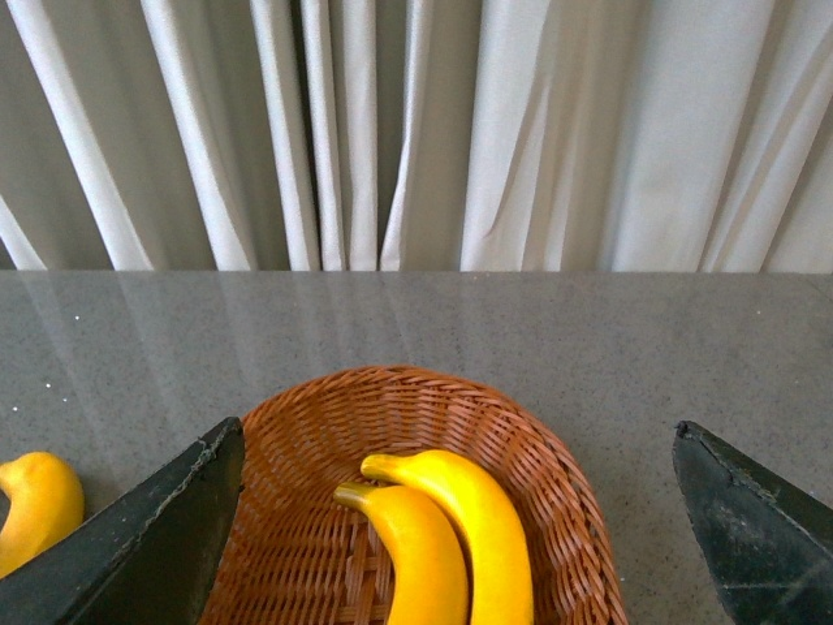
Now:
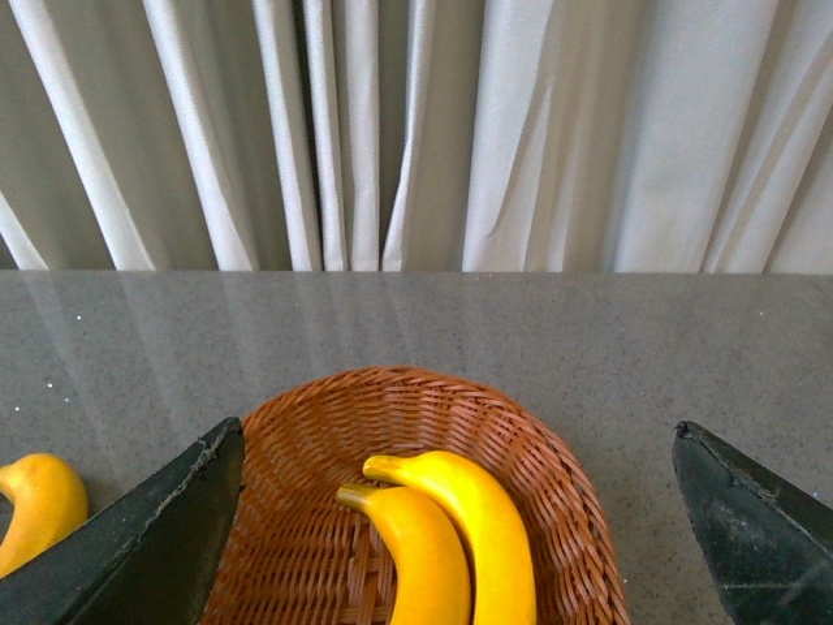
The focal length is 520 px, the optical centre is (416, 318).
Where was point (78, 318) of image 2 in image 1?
[77, 318]
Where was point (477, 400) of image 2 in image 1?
[474, 399]
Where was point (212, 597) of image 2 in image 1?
[211, 596]
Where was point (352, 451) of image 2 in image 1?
[350, 450]
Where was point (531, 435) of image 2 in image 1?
[529, 434]
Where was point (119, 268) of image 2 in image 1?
[117, 269]
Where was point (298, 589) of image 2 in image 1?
[296, 587]
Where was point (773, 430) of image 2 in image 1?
[771, 428]
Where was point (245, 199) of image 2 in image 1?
[243, 199]
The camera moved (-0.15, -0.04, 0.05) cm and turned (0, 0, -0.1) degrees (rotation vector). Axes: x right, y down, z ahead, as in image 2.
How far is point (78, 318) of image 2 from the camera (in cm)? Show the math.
Same point in image 1: (77, 318)
Lens distortion: small
With the camera's turn undone = (77, 318) rotated by (0, 0, 0.1) degrees = (77, 317)
Shift in x = 77 - 78 = -1 px, too small to triangulate
Depth ~ 56.2 cm
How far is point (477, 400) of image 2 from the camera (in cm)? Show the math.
Same point in image 1: (474, 399)
Lens distortion: small
With the camera's turn undone = (474, 399) rotated by (0, 0, 0.1) degrees = (474, 399)
Shift in x = 474 - 477 = -3 px, too small to triangulate
Depth ~ 35.7 cm
